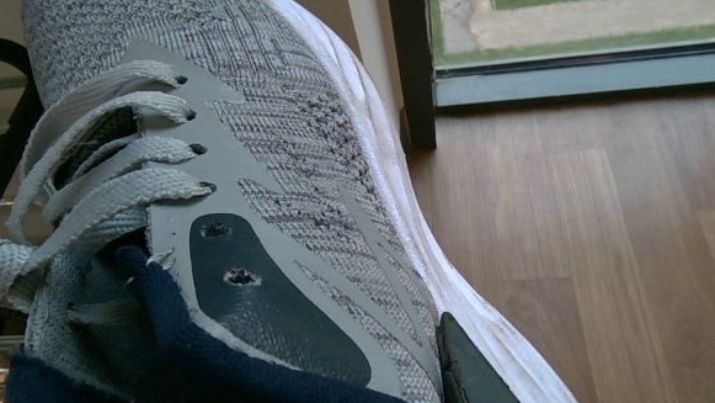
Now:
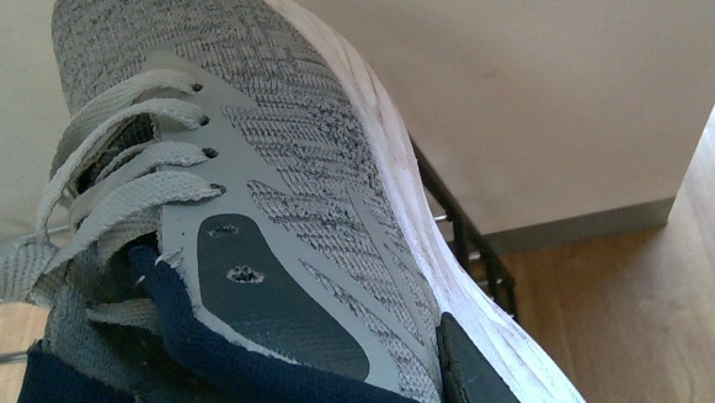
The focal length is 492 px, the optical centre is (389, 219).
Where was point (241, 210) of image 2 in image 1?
moved
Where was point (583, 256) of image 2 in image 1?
hidden
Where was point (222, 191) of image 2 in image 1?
moved
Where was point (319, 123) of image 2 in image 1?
moved
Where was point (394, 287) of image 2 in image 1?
moved
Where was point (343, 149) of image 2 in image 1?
moved
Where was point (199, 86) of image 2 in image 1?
moved
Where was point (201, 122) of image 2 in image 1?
moved
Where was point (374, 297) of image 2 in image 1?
moved
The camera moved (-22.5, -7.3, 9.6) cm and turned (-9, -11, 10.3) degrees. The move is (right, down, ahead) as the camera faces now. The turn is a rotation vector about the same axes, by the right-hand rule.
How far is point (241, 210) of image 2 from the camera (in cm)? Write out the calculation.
Match in image 1: it moved, so can't triangulate
Estimated depth ≈ 8.5 cm
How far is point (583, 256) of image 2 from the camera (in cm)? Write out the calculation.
Match in image 1: hidden, so can't triangulate
Estimated depth ≈ 73.2 cm
